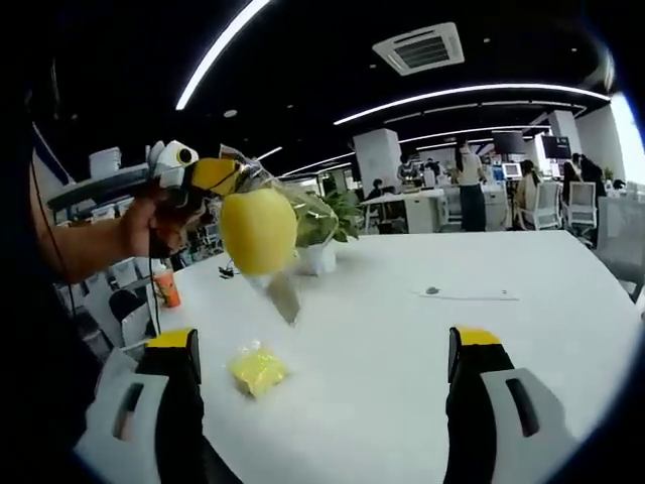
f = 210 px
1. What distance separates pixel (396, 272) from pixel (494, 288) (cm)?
34.0cm.
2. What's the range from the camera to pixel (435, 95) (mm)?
2748mm.
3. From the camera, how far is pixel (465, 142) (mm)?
1976mm.
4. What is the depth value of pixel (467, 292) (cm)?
45.5cm.
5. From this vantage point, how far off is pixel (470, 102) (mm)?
3216mm.
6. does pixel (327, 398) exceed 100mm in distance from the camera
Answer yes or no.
Yes.
